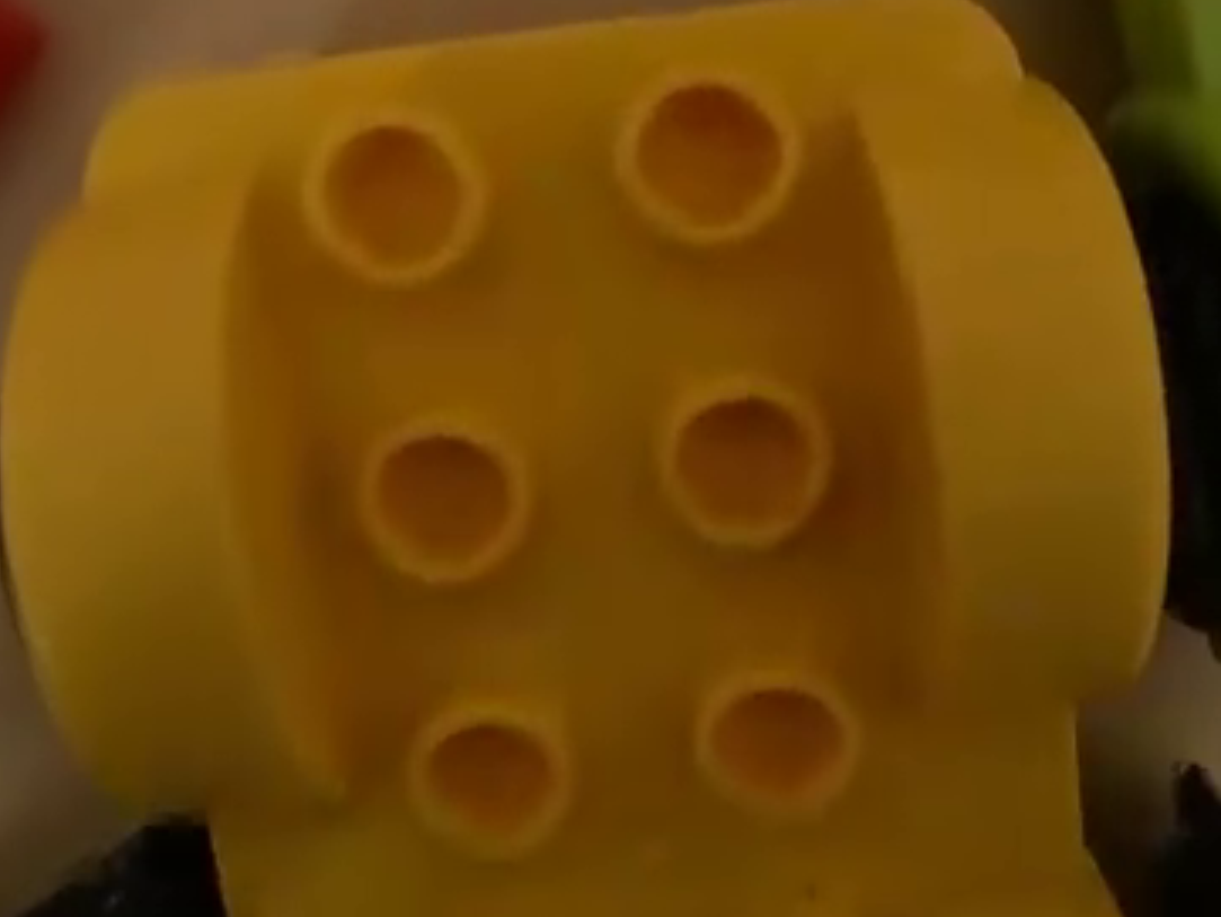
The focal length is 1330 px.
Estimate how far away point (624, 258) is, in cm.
7.2
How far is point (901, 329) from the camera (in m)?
0.068
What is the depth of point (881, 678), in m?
0.076
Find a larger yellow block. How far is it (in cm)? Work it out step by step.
Pixel: (583, 468)
Edge pixels: (30, 634), (1159, 592)
Size in the image = √((1159 - 30)² + (634 - 592)²) = 1130 px
Physical size ≈ 5.7 cm
Depth = focal length · physical size / size in the image = 1330 · 5.7 / 1130 = 6.7 cm
